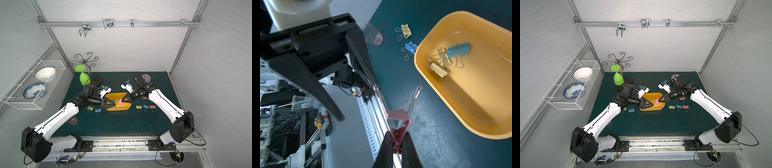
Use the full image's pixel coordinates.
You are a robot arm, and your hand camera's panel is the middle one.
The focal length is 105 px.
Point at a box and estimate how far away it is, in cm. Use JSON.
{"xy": [485, 92], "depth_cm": 24.1}
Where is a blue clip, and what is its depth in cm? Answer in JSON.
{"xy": [458, 49], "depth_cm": 28.4}
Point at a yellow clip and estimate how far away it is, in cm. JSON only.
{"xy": [406, 30], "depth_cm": 41.9}
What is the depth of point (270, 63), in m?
0.086
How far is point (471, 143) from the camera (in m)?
0.238
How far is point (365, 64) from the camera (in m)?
0.125
